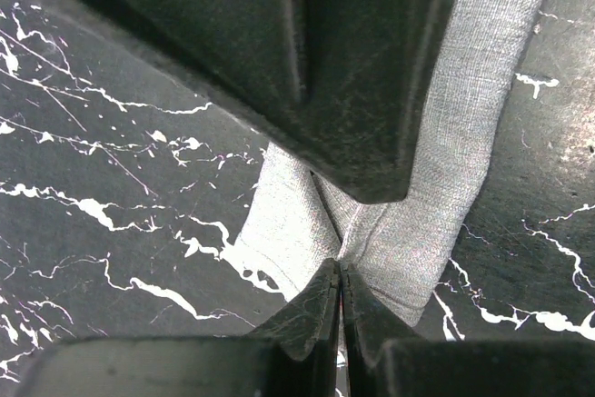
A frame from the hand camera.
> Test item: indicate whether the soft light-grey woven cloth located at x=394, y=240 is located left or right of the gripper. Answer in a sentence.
Relative to my fingers, the soft light-grey woven cloth located at x=394, y=240 is on my right.
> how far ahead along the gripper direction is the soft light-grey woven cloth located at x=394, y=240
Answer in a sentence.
The forward distance from the fingertips along the gripper's axis to the soft light-grey woven cloth located at x=394, y=240 is 1.7 cm.
